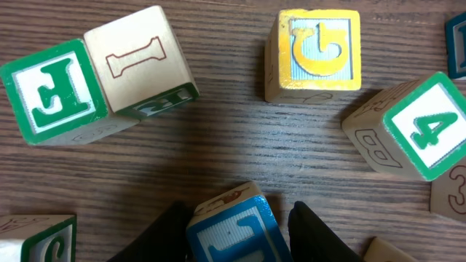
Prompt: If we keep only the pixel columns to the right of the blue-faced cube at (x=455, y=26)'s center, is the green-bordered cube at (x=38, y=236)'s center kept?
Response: No.

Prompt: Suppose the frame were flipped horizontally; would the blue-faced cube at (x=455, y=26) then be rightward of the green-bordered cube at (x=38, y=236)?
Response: No.

